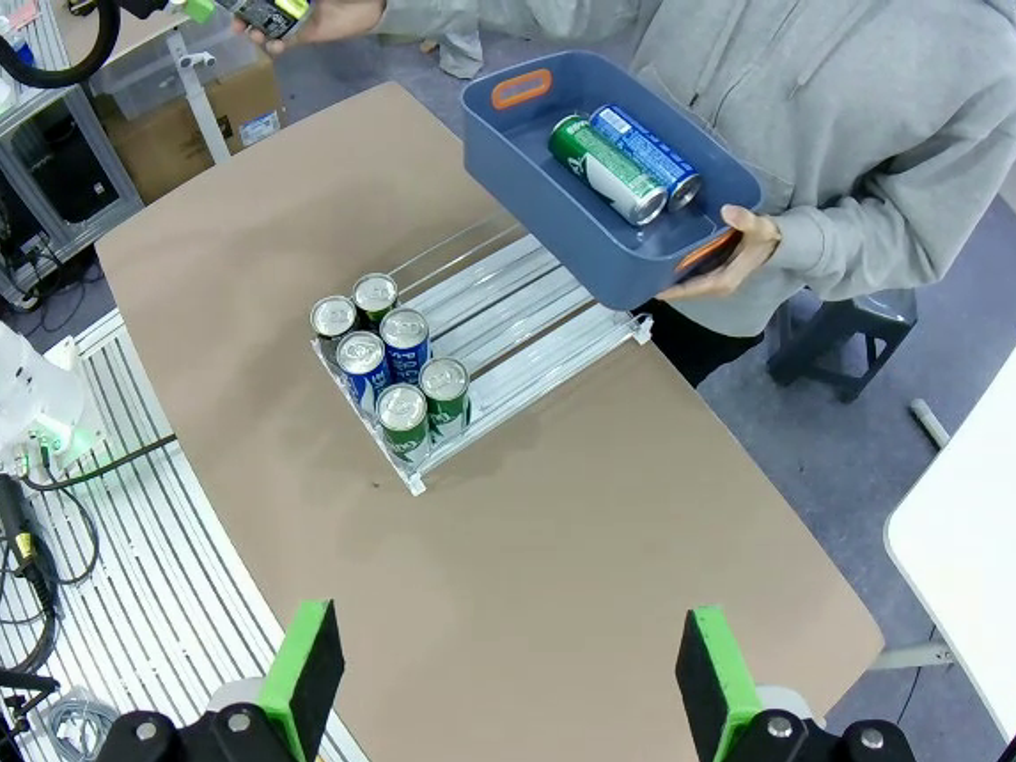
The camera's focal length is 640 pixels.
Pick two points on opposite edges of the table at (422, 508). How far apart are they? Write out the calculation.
Actual size ≈ 58.2 cm
Edges: (275, 614), (647, 347)
Size in pixels = √((647 − 275)² + (614 − 347)²) = 458 px
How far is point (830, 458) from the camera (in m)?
1.776
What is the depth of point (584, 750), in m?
0.663
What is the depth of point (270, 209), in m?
0.897
